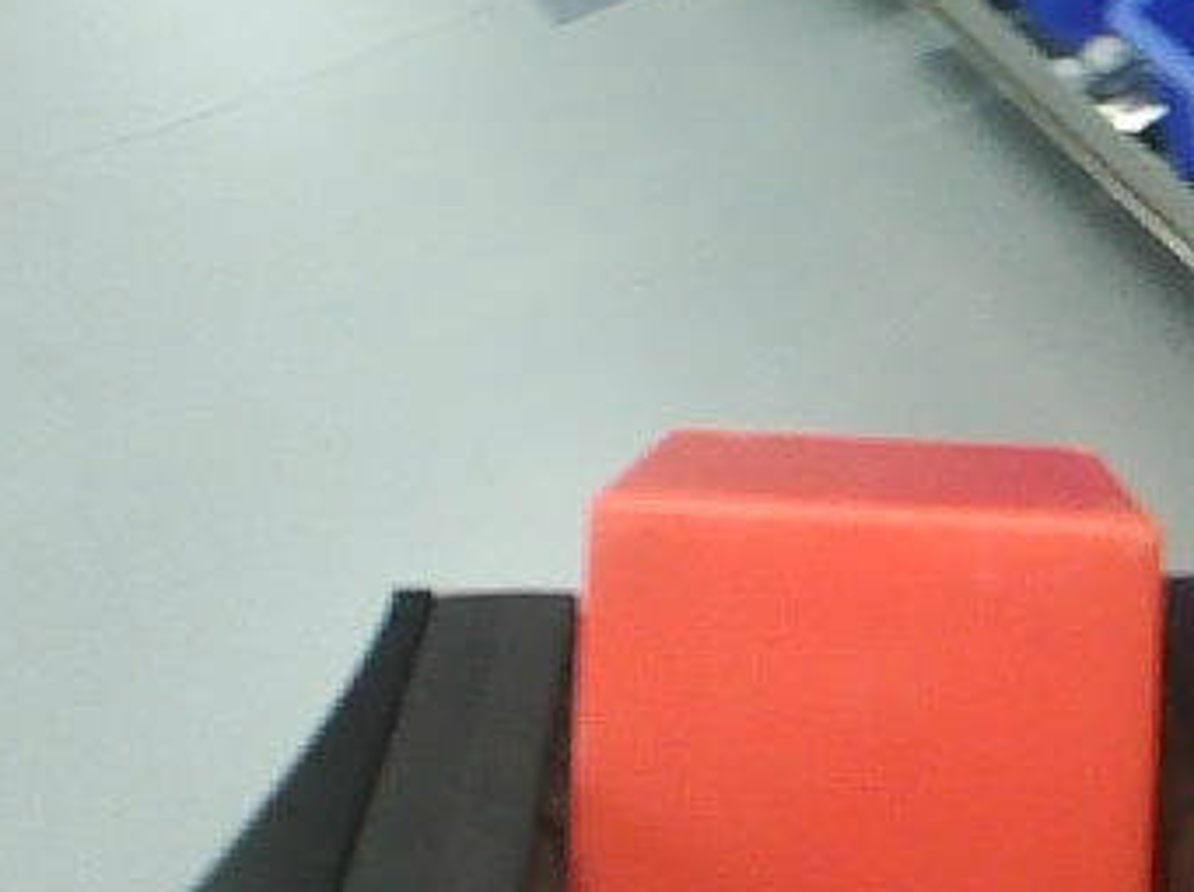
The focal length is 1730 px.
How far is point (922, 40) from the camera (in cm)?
168.7
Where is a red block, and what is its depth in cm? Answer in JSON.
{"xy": [870, 659], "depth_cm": 10.5}
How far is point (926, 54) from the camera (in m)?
1.68
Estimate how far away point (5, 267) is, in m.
1.72
